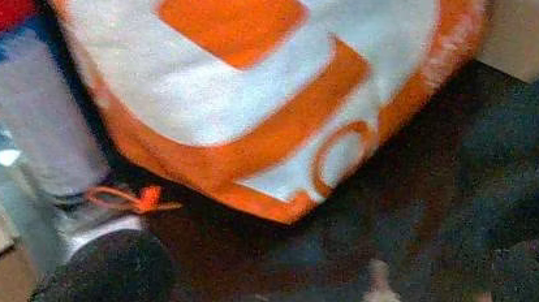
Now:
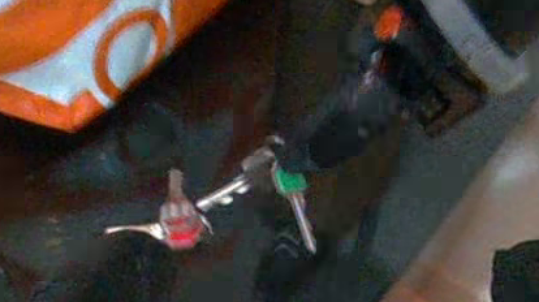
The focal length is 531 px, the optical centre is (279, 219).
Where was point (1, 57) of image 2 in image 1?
[242, 166]
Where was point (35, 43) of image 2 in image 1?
[267, 155]
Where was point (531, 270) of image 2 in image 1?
on the gripper
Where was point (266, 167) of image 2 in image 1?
moved
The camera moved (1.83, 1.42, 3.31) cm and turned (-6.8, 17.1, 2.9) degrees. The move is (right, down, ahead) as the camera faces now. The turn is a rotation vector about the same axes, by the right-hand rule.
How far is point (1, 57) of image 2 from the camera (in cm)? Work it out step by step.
In image 1: (242, 166)
Lens distortion: small
Without the rotation = (242, 166) rotated by (6.8, -17.1, -2.9) degrees = (67, 101)
Disparity in x = 67 - 1 = 66 px
Pixels from centre = 67 - 279 = -212 px
Depth = (focal length * move right - pixels from centre * move ahead) / disparity = (531 * 1.83 - (-212) * 3.31) / 66 = (971.73 - (-701.72)) / 66 = 1673.45 / 66 = 25.4 cm
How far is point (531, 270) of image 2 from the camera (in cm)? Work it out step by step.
In image 1: it moves with the camera, so can't triangulate
Depth ≈ 8.7 cm
